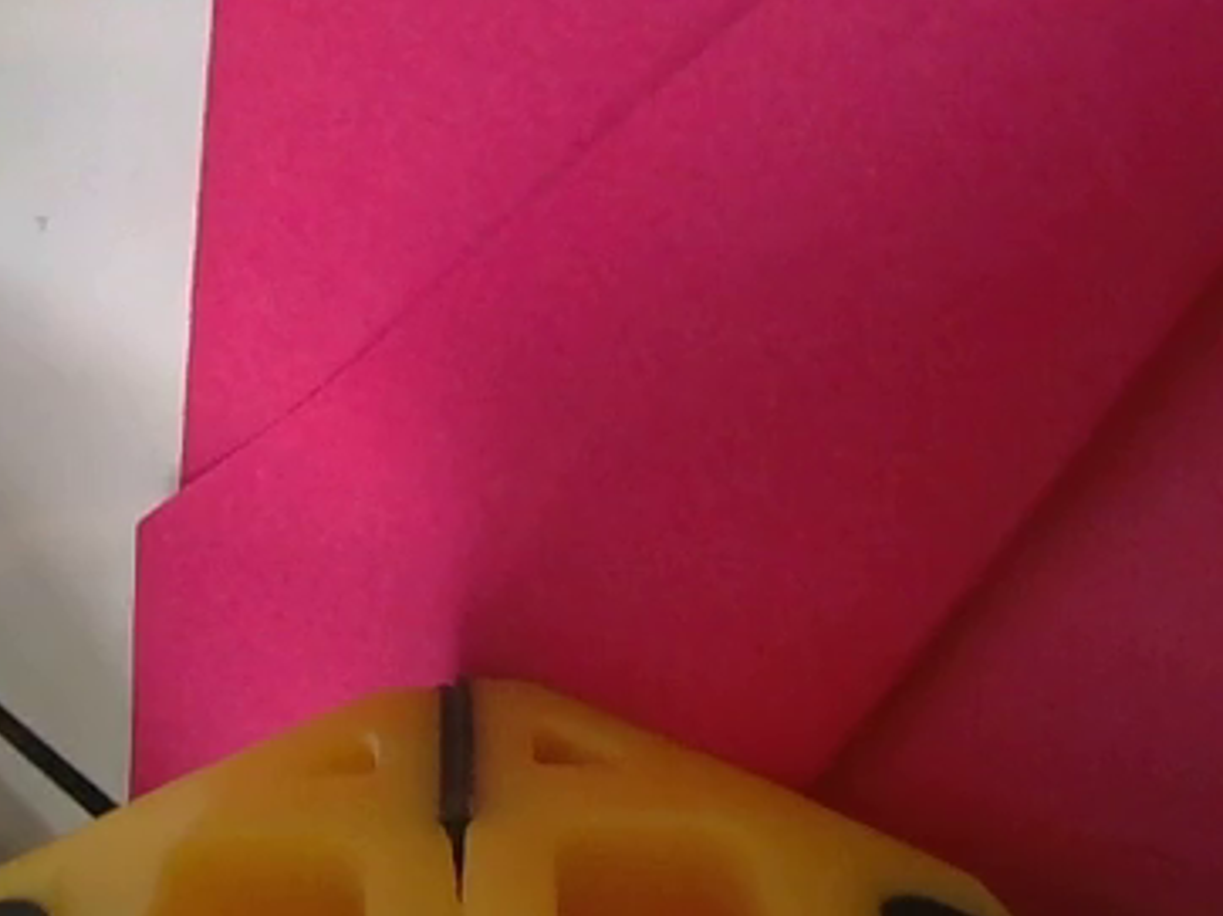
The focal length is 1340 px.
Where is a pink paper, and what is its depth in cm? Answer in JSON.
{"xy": [684, 458], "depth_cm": 7.9}
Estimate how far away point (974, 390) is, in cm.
6.7
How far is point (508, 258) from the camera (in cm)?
8.5
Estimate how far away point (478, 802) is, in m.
0.073
